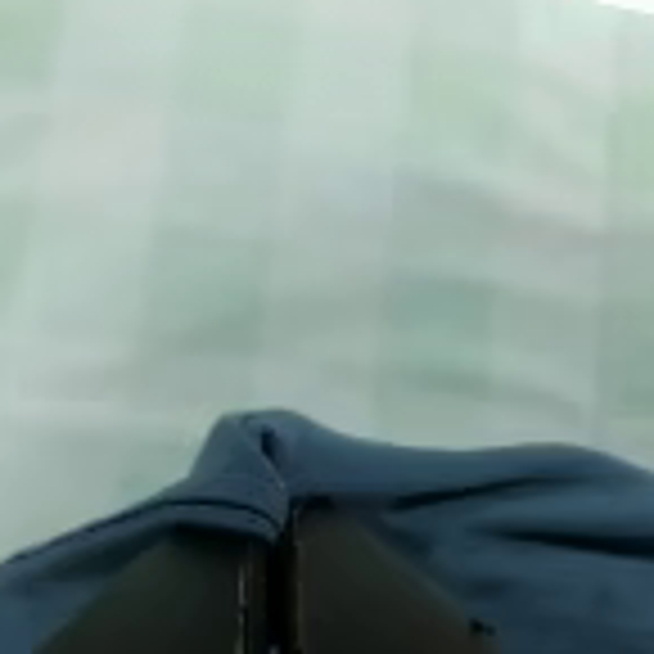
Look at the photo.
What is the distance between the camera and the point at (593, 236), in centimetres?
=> about 37.8 cm
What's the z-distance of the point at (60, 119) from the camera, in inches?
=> about 13.5 in
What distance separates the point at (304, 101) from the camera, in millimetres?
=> about 363 mm
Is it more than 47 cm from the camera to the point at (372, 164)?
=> no
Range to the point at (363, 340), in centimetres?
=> about 35.2 cm
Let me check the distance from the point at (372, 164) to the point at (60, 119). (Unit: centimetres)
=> about 10.2 cm
